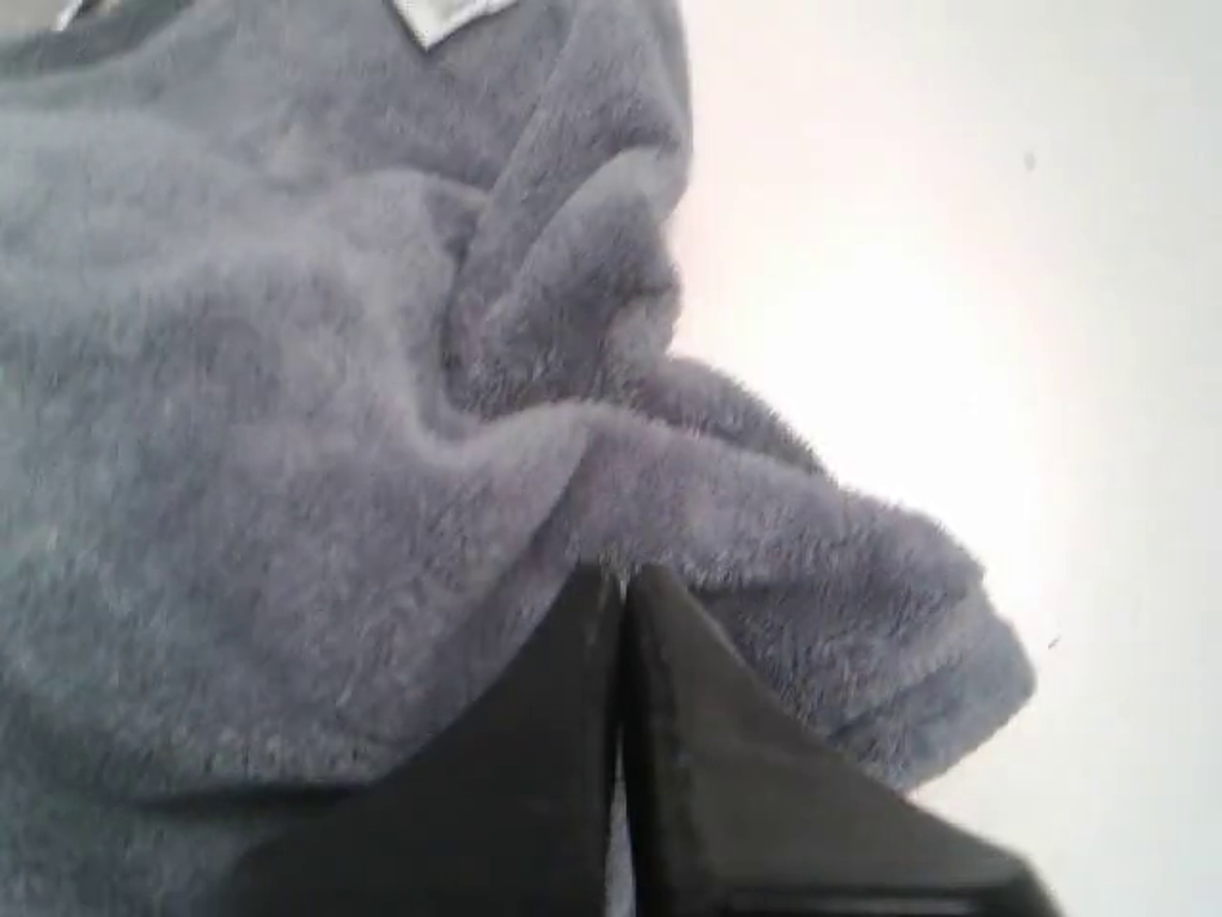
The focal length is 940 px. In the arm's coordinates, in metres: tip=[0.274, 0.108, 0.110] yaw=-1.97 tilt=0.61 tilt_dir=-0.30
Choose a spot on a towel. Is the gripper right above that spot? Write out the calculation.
Towel: at (342, 381)
Where the gripper would land: (638, 676)
Offset right in the image ~ -0.052 m
Offset up in the image ~ 0.052 m
Image right, in the arm's axes = (cos(yaw), sin(yaw)) = (cos(-1.97), sin(-1.97)) = (-0.389, -0.921)
Image up, in the arm's axes = (-sin(yaw), cos(yaw)) = (0.921, -0.389)
Move = offset right * image right + offset up * image up = -0.052 * (-0.389, -0.921) + 0.052 * (0.921, -0.389) = (0.068, 0.028) m
Goal = tip + move = (0.274, 0.108) + (0.068, 0.028) = (0.342, 0.136) m
Length of the move = sqrt(0.068**2 + 0.028**2) = 0.074 m
Lined up (within 0.02 m)? 0.074 >= 0.02, so no
